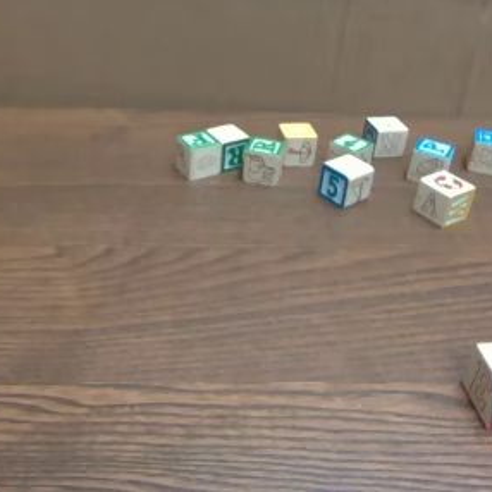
Query: If the robot exchanged the positions of the wooden cube at pixel column 446, row 191 and the small cube at pixel column 346, row 176, would the small cube at pixel column 346, row 176 appear on the left or right of the wooden cube at pixel column 446, row 191?
Result: Right
Query: Sweeping your eyes across this photo in one direction, from which side, right or left, should you start so that the small cube at pixel column 346, row 176 is seen before the teal-faced cube at pixel column 262, row 155?
Result: Right
Query: If the goal is to get the wooden cube at pixel column 446, row 191 farther from the photo's vertical midline, should I tap its right or left side?
Result: Left
